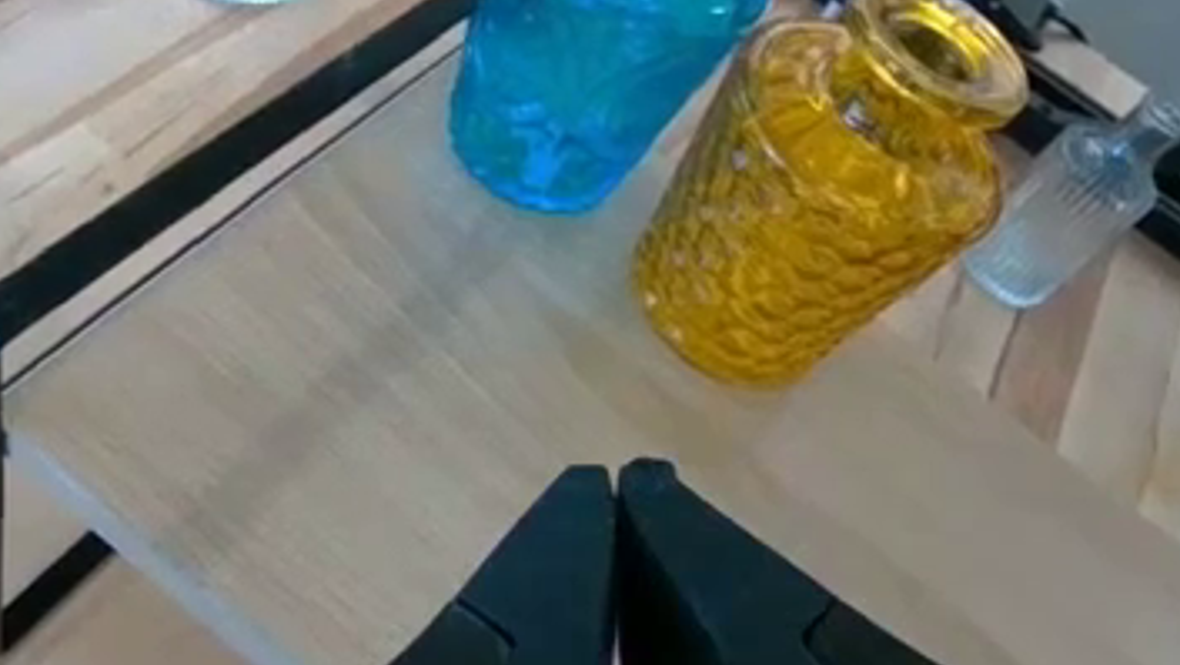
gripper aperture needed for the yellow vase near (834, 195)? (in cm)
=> Roughly 6.8 centimeters
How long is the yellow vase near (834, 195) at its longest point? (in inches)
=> Roughly 4.3 inches
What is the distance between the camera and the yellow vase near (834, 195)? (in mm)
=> Roughly 245 millimeters
